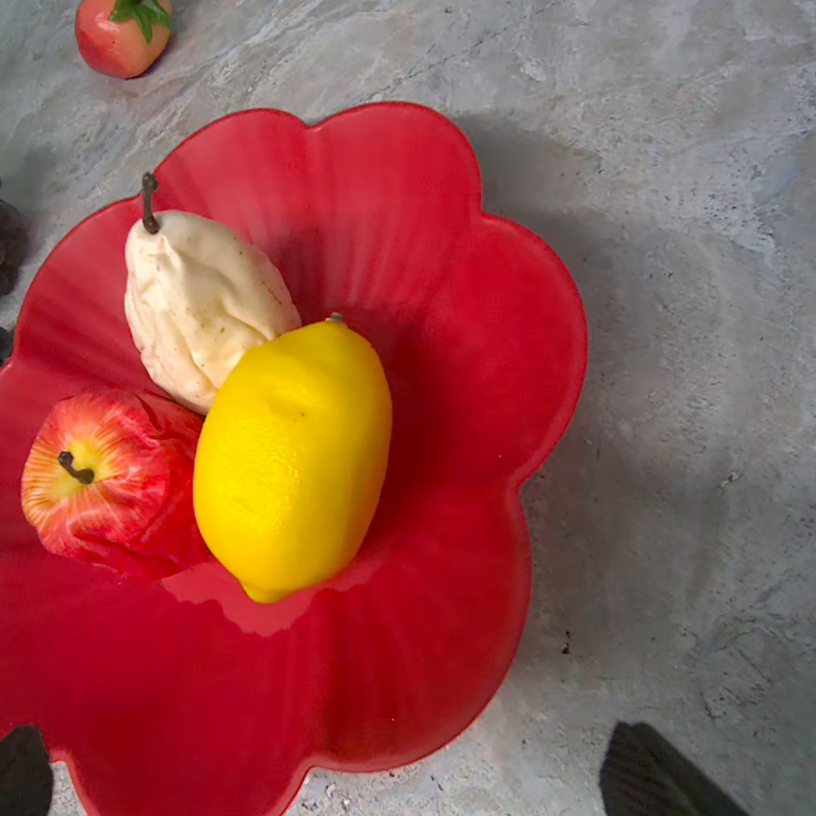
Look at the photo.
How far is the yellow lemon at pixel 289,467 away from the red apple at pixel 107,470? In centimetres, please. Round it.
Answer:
7 cm.
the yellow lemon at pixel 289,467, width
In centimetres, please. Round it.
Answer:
6 cm.
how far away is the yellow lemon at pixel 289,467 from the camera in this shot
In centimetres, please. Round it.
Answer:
20 cm.
